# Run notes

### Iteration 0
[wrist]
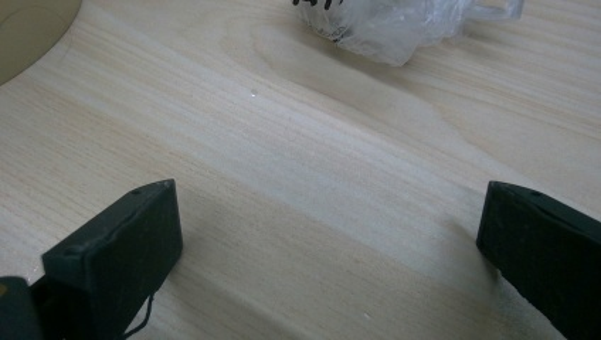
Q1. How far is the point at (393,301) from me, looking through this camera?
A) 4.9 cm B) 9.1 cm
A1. B) 9.1 cm

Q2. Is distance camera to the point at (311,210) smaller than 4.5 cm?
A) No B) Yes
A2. A) No

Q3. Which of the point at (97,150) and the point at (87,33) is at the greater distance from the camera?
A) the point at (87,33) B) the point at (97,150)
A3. A) the point at (87,33)


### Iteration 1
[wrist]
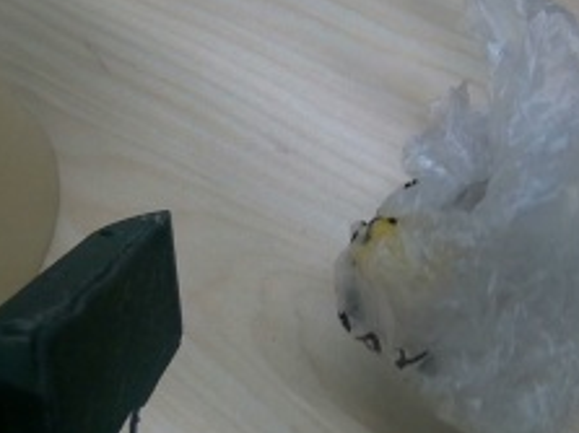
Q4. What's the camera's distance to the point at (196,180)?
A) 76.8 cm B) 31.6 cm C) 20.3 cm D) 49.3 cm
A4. C) 20.3 cm

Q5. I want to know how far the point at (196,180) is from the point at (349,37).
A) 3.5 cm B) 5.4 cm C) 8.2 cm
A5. C) 8.2 cm

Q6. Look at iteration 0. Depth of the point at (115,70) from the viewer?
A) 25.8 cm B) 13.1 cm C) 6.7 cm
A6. B) 13.1 cm

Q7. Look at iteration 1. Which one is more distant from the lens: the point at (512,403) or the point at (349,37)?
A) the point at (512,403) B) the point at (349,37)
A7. B) the point at (349,37)


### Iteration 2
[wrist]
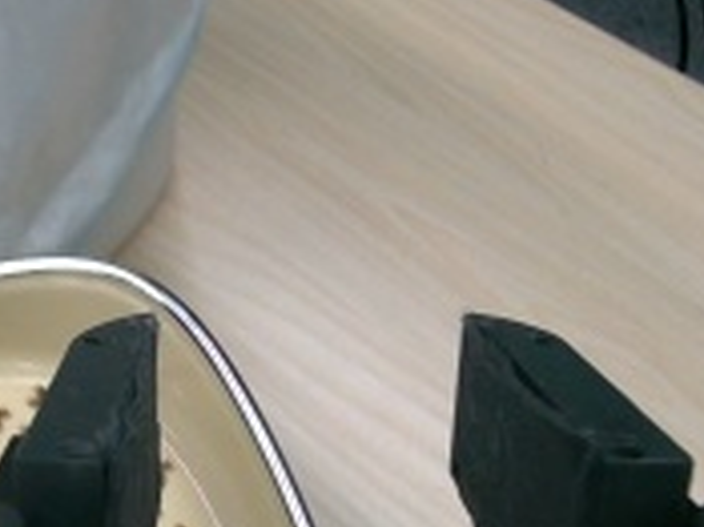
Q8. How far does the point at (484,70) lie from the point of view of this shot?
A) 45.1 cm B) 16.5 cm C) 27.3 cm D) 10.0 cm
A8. A) 45.1 cm


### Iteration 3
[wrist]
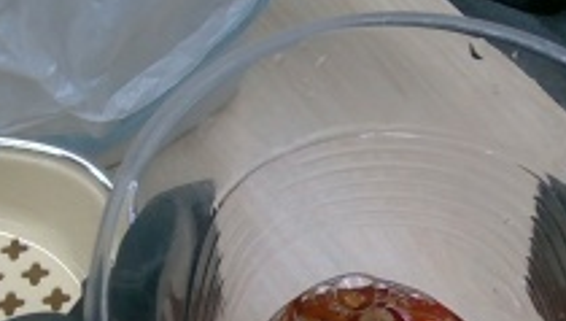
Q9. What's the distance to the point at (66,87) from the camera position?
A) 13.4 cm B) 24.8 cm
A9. B) 24.8 cm


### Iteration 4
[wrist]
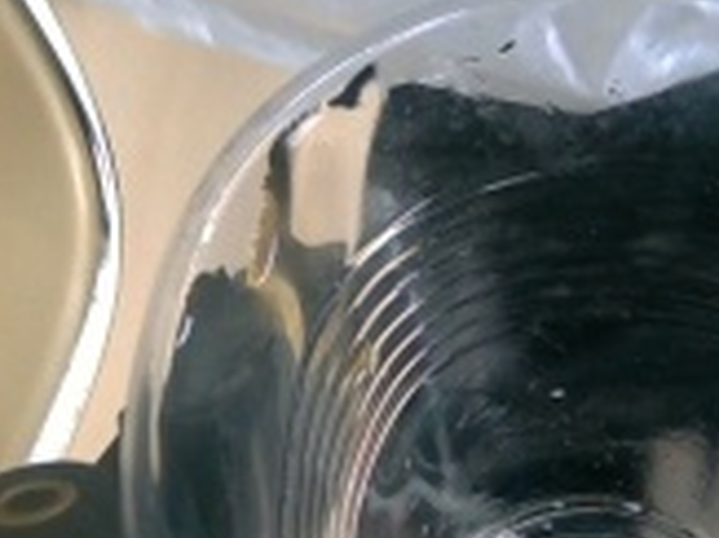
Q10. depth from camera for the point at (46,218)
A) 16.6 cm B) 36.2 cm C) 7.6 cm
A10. A) 16.6 cm

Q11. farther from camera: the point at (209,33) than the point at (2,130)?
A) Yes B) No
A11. A) Yes

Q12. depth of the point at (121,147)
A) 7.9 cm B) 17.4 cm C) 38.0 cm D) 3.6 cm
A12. C) 38.0 cm

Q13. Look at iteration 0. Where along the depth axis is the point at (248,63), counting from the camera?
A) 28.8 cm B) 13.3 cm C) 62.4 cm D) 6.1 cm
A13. B) 13.3 cm

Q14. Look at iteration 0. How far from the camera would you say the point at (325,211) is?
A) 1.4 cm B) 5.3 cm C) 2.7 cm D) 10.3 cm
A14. D) 10.3 cm

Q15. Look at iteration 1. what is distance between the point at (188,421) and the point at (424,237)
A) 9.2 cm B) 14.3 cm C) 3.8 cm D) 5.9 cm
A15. A) 9.2 cm

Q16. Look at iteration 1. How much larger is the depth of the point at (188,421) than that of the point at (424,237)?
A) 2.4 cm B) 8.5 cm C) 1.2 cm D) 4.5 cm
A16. D) 4.5 cm

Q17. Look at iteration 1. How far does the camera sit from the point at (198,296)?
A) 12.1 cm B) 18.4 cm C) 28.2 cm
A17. B) 18.4 cm

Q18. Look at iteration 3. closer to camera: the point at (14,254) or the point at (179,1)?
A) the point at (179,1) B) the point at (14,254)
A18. B) the point at (14,254)

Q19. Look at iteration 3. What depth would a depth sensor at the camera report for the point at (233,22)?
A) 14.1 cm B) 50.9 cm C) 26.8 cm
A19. C) 26.8 cm

